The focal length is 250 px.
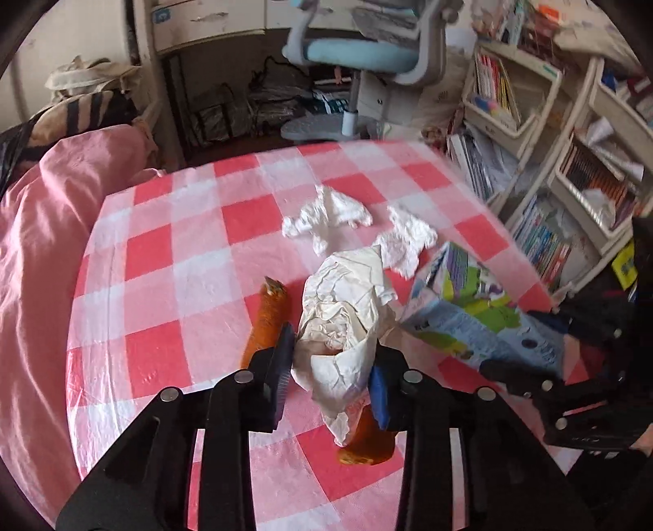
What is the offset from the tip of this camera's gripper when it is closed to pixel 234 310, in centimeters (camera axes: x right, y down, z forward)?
(-6.7, -0.1, 4.8)

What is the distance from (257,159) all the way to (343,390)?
0.926 feet

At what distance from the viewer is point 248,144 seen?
1.109 meters

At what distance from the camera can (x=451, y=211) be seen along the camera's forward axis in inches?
10.18

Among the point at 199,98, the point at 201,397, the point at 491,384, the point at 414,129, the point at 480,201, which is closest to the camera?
the point at 201,397

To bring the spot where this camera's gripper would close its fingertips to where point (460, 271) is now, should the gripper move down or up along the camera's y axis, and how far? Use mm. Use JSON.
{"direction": "up", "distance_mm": 32}

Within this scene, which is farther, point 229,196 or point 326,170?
point 326,170

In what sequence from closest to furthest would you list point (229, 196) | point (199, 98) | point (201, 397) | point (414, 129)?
point (201, 397) → point (229, 196) → point (414, 129) → point (199, 98)

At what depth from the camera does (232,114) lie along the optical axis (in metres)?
1.001

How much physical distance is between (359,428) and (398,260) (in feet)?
0.472

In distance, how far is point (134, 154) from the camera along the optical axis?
1.078 ft

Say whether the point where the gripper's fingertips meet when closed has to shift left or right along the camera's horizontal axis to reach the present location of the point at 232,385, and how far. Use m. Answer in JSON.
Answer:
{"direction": "left", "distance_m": 0.030}

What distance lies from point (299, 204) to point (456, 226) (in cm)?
16.9

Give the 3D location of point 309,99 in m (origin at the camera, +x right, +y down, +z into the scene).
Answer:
(-0.079, -0.892, 1.144)

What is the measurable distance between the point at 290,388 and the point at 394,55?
657mm

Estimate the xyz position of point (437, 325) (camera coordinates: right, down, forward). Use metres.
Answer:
(0.061, 0.032, 0.124)

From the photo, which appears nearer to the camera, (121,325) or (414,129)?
(121,325)

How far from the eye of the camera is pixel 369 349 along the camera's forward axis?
9.1cm

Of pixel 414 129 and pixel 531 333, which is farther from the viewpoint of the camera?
pixel 414 129

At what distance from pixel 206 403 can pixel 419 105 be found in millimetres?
925

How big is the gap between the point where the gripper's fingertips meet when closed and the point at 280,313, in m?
0.049

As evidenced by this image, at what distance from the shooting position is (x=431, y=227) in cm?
24.2

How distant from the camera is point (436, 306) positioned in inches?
4.35

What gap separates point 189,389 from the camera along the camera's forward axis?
5.50 inches

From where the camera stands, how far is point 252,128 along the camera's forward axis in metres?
1.101

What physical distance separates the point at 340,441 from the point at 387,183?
10.26 inches

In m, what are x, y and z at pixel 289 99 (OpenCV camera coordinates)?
(-0.183, -0.854, 1.088)
